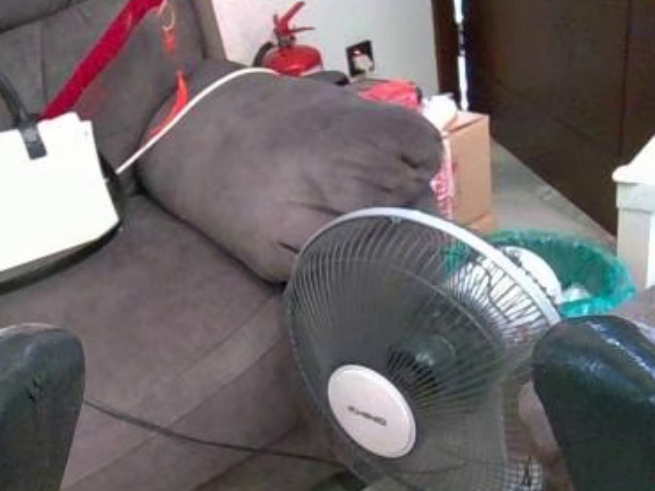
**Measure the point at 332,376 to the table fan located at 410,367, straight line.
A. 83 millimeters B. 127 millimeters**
A

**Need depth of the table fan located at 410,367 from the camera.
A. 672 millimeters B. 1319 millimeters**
A

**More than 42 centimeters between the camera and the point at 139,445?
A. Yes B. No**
A

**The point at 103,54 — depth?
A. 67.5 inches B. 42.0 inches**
B

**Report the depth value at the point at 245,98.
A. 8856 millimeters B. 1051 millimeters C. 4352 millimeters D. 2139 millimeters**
B

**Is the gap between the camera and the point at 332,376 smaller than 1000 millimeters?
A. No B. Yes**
B

